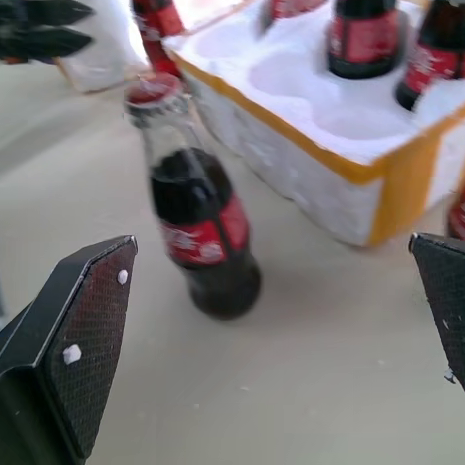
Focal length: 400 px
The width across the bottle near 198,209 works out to 45 mm.
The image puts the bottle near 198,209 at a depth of 210 mm.
